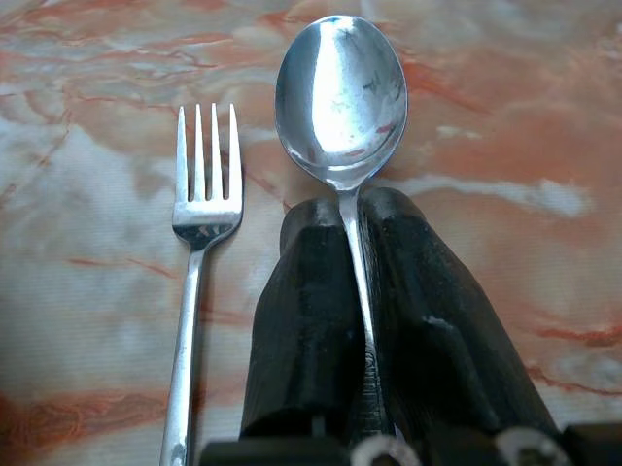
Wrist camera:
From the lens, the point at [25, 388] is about 0.099 m away.
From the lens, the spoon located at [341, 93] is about 0.114 m away.
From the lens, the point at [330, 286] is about 0.065 m away.
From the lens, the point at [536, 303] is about 0.109 m away.
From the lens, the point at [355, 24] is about 0.112 m away.
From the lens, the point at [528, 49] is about 0.194 m away.
